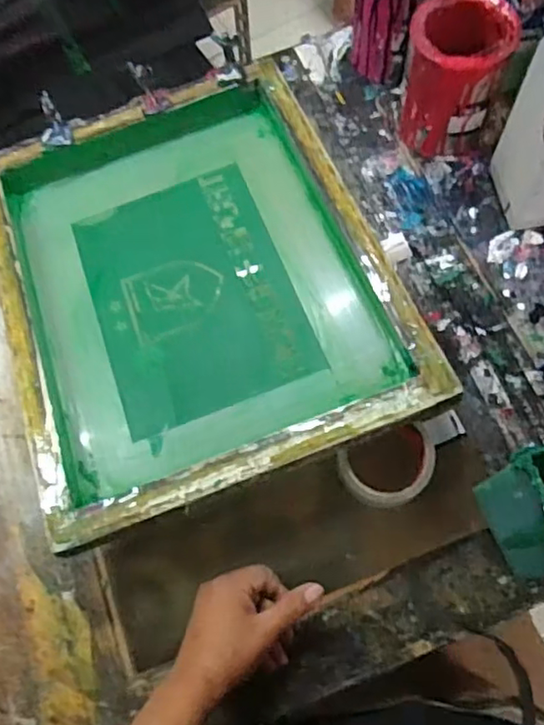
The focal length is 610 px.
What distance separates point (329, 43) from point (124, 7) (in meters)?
1.10

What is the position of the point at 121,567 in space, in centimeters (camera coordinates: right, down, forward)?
(-15.5, 21.1, 63.5)

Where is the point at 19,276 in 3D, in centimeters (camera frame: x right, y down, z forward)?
(-28.4, -9.7, 68.6)

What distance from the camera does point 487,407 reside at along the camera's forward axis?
2.152 feet

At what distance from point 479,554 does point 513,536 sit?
0.145ft

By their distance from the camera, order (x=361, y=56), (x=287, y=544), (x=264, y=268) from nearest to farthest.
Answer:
(x=287, y=544), (x=264, y=268), (x=361, y=56)

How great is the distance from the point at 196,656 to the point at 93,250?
0.47 meters

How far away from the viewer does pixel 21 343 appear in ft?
2.09

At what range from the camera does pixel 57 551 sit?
1.798 ft

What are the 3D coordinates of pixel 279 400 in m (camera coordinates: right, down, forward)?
(0.007, 0.040, 0.640)

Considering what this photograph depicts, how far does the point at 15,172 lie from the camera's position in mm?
760

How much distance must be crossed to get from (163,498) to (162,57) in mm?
1656

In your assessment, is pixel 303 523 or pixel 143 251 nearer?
pixel 303 523

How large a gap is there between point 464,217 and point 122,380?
43.4 centimetres

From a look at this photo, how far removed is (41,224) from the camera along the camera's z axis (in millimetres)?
754

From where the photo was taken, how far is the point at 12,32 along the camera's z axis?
1482mm

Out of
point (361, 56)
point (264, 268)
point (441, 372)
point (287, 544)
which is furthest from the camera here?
point (361, 56)

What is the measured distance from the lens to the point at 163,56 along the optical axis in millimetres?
1824

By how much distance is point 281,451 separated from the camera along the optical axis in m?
0.57

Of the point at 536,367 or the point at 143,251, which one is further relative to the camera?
the point at 143,251

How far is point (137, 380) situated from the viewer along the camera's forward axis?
25.96 inches

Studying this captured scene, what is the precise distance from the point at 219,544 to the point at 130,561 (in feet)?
0.30

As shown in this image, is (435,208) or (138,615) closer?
(138,615)
